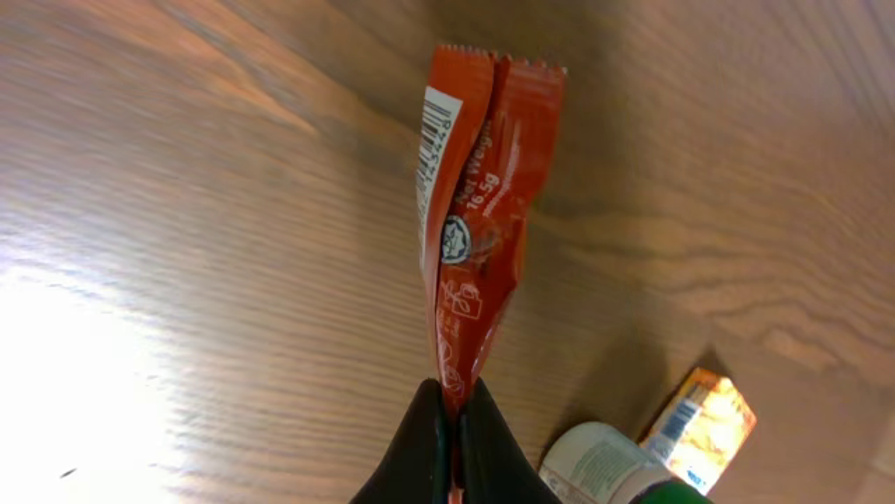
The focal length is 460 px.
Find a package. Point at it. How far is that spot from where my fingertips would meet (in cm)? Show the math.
Where the fingertips would meet: at (442, 417), depth ~ 9.5 cm
Package: at (697, 434), depth ~ 29.2 cm
Forward = object depth - fingertip depth = 29.2 - 9.5 = 19.7 cm
Right of the fingertips ~ 16.5 cm
Down from the fingertips ~ 8.5 cm
Total distance = sqrt(forward**2 + right**2 + down**2) = sqrt(19.7**2 + 16.5**2 + 8.5**2) = 27.1 cm
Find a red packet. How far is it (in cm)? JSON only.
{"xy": [480, 242], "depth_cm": 7.3}
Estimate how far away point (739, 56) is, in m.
0.275
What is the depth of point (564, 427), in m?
0.276
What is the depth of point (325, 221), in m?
0.193
